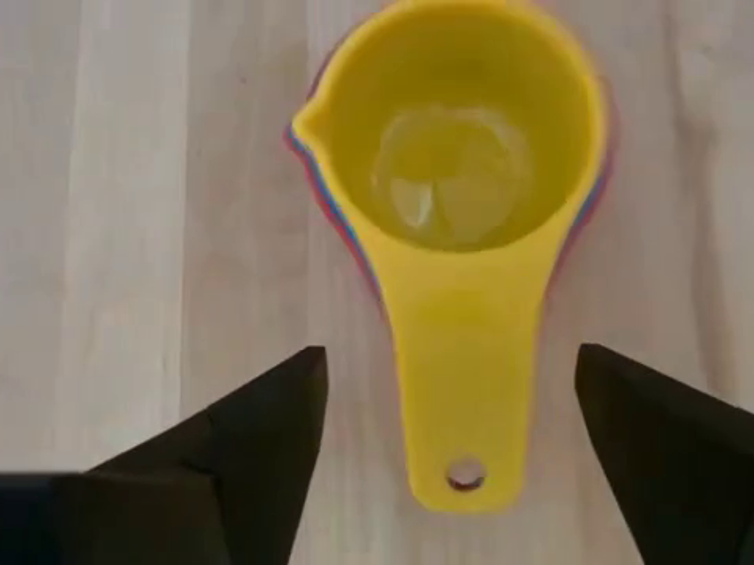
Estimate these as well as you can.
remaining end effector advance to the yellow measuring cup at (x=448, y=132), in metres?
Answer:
0.084 m
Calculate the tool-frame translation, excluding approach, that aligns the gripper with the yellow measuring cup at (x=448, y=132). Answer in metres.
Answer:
right 0.003 m / up 0.046 m
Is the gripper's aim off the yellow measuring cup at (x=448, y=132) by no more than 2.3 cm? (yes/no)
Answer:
no
